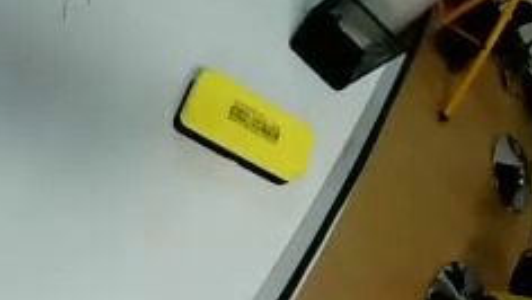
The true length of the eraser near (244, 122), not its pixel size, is 11.7 centimetres.
